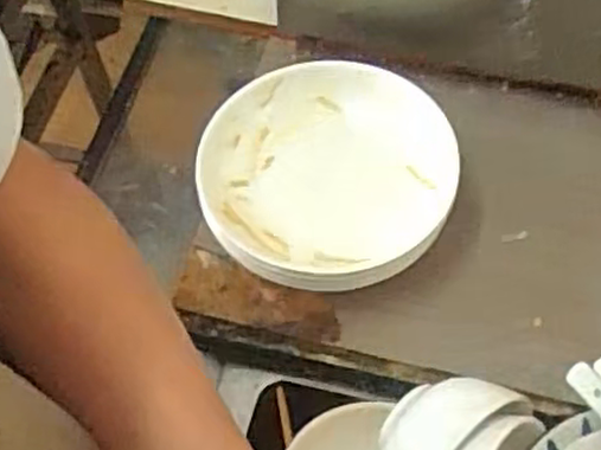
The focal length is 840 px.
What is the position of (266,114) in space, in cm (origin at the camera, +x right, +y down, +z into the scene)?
(-2.6, -8.2, 62.1)

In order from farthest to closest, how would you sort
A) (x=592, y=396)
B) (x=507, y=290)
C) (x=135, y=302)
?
(x=507, y=290)
(x=592, y=396)
(x=135, y=302)

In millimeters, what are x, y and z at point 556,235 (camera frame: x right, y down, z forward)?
(183, 7, 597)

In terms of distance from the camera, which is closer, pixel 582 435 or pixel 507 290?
pixel 582 435

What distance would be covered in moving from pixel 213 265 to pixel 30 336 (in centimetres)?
26.6

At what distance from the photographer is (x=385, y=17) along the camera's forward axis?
2.071 ft

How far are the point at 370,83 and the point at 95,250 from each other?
0.34 metres

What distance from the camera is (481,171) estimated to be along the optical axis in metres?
0.62

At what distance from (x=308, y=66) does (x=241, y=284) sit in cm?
16.8

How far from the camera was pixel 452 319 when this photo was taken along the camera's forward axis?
570 mm

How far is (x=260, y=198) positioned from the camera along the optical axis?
58.5cm

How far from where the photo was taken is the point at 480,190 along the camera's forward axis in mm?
613

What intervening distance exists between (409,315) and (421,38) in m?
0.21

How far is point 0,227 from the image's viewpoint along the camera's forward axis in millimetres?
322

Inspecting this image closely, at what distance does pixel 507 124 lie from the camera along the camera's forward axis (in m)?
0.65

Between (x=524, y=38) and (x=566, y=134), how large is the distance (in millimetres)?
98

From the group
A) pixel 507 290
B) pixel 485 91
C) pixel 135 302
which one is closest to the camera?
pixel 135 302

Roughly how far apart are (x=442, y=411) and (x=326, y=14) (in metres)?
0.32

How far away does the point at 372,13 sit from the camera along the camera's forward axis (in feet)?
2.08

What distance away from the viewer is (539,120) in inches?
25.74

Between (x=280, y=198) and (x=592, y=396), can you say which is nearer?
(x=592, y=396)

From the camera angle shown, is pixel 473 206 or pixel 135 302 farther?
pixel 473 206

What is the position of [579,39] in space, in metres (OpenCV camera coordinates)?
(0.190, -0.127, 0.569)
